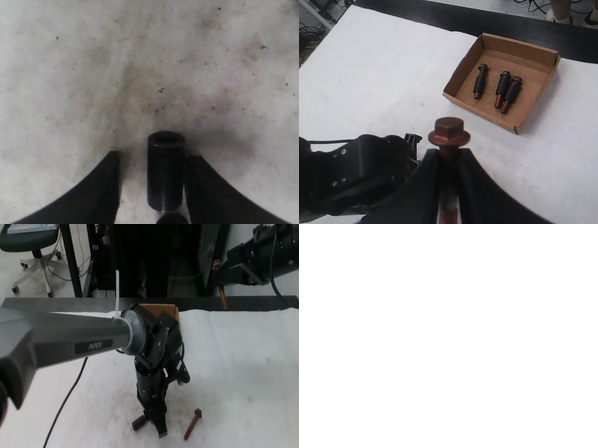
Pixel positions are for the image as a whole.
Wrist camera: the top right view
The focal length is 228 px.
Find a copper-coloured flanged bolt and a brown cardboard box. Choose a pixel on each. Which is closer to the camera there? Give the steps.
Copper-coloured flanged bolt: pixel (448, 133), depth ≈ 10.3 cm
Brown cardboard box: pixel (528, 65), depth ≈ 43.9 cm
Compare the depths: 10.3 < 43.9
Answer: copper-coloured flanged bolt
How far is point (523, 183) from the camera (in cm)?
35.7
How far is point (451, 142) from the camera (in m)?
0.103
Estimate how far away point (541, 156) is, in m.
0.365
